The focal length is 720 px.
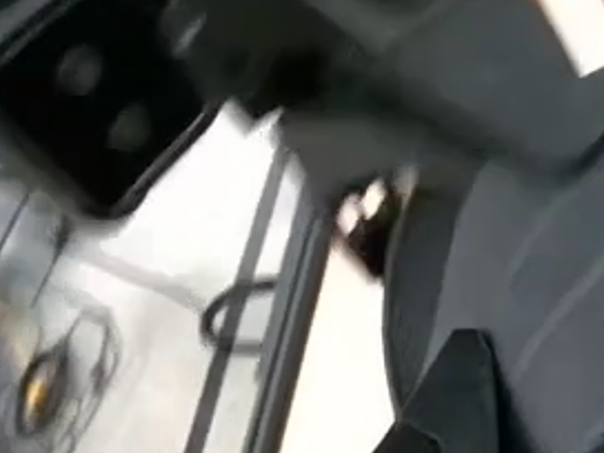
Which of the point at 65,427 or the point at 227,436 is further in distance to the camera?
the point at 65,427

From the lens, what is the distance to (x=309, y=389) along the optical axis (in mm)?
563

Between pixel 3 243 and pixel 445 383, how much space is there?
3164 millimetres

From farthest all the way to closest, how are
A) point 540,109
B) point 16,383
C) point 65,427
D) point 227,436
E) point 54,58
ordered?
point 16,383
point 65,427
point 227,436
point 54,58
point 540,109

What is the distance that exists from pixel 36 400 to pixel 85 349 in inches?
8.88

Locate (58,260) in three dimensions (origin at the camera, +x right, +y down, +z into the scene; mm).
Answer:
(-882, 130, 2892)

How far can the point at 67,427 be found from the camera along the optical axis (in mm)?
2348

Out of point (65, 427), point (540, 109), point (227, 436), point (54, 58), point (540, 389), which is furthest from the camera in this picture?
point (65, 427)

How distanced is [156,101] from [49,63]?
23 millimetres

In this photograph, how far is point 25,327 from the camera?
2821 mm

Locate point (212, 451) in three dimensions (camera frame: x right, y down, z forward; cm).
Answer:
(-21.6, 56.5, 186.5)

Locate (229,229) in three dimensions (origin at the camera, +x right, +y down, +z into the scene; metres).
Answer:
(-0.206, 0.011, 2.254)

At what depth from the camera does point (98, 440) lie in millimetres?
2217

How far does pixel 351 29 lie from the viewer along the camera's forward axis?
0.372ft

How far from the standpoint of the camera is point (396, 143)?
0.461 feet

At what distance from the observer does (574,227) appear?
0.298 ft

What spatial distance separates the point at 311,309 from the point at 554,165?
507 mm

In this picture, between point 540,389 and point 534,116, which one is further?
point 534,116

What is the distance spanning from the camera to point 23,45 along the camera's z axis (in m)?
0.143

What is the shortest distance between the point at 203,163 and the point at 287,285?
1.962 meters

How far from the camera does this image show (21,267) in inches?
119.03

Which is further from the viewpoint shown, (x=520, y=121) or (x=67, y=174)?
(x=67, y=174)

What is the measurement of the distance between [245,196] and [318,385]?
5.716 ft
